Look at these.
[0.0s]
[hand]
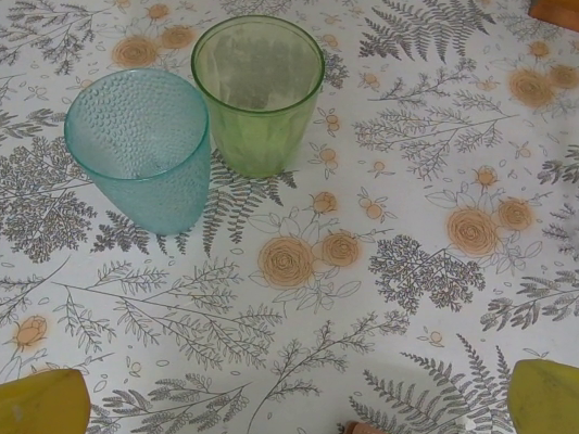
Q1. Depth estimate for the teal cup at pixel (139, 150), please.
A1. 29.7 centimeters

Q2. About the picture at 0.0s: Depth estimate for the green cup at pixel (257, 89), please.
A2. 32.1 centimeters

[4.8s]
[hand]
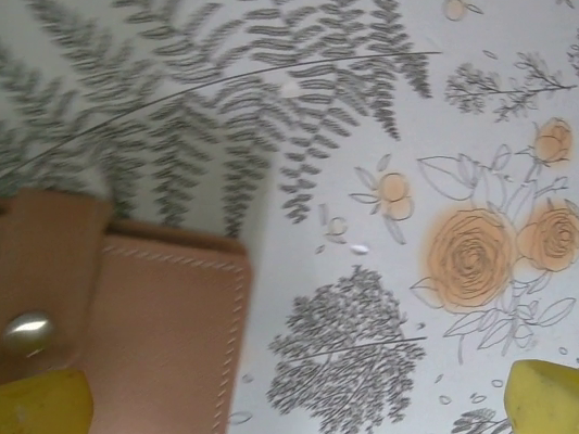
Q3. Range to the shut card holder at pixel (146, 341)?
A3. 11.1 centimeters

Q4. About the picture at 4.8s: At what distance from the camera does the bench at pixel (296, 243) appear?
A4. 14.1 centimeters

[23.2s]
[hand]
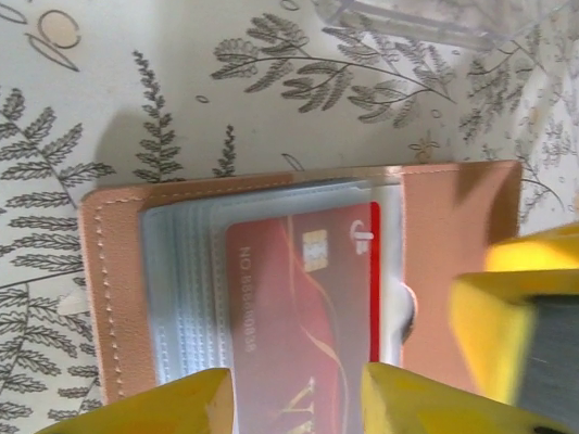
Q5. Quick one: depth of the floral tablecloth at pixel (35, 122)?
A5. 8.6 centimeters

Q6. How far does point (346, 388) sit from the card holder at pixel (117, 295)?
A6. 7.6 centimeters

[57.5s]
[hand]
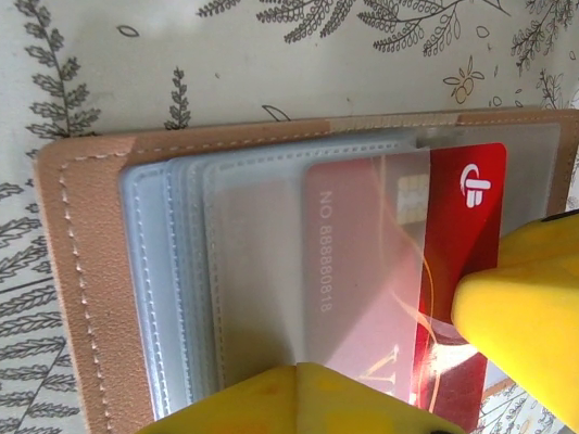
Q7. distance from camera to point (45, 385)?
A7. 7.5 centimeters

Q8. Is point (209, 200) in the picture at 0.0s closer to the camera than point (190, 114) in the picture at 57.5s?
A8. no

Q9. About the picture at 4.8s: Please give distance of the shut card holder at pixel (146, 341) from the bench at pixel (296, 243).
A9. 5.6 centimeters

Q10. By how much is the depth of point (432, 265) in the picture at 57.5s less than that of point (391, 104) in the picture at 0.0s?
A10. 27.3 centimeters

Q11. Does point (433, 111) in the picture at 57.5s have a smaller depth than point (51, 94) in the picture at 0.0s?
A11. yes

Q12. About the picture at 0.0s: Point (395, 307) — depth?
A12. 29.7 centimeters

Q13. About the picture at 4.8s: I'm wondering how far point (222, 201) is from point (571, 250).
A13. 14.5 centimeters

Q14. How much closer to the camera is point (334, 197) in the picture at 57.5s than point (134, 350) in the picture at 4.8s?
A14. 2.4 centimeters

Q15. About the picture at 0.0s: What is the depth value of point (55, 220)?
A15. 30.7 centimeters

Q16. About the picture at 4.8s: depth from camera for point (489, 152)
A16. 15.9 centimeters

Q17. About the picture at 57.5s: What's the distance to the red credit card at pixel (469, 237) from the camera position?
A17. 10.6 centimeters

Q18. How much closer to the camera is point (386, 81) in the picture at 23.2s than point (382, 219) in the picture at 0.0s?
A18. 17.7 centimeters

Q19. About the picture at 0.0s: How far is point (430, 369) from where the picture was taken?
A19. 27.9 centimeters

